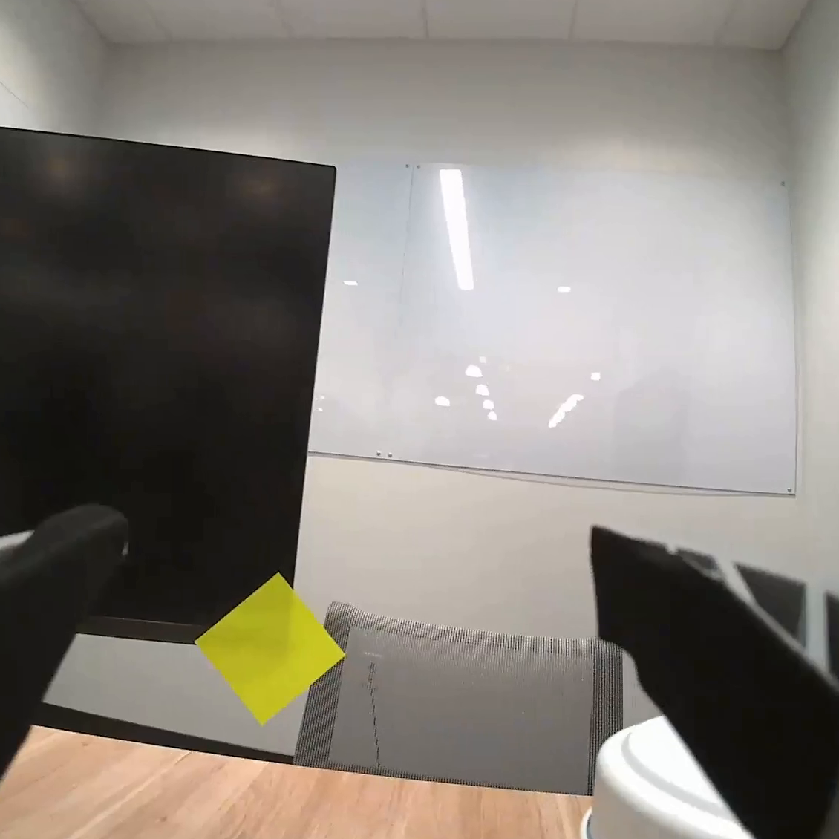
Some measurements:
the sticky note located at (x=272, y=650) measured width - 7.7 centimetres
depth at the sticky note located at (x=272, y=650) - 49.9 centimetres
